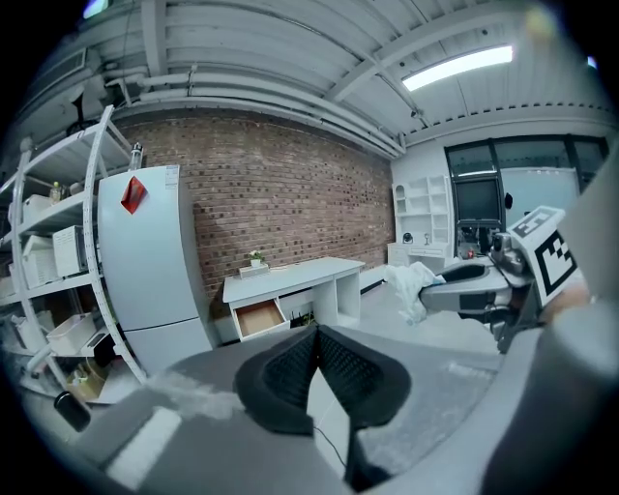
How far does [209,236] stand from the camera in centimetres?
112.7

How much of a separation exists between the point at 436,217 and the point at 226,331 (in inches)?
130.85

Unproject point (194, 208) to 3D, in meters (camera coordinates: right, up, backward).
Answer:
(-1.034, 0.380, -1.034)

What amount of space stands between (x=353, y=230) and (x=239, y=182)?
62.84 inches

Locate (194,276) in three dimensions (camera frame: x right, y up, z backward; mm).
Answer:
(-776, -165, -790)

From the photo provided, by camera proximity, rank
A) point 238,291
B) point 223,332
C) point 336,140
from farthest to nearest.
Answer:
point 336,140, point 223,332, point 238,291

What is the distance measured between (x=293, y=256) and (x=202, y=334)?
112.3 centimetres

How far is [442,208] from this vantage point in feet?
6.21

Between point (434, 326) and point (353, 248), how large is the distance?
1428 mm

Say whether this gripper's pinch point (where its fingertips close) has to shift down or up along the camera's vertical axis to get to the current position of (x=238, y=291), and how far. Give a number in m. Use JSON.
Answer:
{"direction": "down", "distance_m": 0.208}

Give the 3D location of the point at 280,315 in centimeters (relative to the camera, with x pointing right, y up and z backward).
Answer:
(-22.7, -43.1, -92.1)

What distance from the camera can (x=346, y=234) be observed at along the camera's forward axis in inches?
79.54

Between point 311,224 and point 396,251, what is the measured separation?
158.9 centimetres

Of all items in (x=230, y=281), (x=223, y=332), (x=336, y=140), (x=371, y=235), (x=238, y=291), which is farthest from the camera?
(x=371, y=235)

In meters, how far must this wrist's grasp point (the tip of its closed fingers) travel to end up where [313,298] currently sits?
1.54

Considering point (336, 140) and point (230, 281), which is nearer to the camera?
point (230, 281)

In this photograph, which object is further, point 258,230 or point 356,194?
point 356,194

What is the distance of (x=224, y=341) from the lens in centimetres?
118.8

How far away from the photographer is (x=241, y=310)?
0.96m

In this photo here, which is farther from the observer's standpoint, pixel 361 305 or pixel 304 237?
pixel 361 305

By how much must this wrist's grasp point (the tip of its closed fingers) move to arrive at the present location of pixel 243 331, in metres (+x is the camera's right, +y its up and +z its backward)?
(-0.465, -0.462, -0.713)

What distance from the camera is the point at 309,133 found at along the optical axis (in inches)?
61.81

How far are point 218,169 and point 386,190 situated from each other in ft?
9.03

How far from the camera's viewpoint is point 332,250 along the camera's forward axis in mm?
1896

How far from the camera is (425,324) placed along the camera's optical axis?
48.68 inches

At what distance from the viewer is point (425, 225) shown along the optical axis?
2.20 meters

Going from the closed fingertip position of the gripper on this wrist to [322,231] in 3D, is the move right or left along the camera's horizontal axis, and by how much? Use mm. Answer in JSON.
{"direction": "right", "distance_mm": 102}
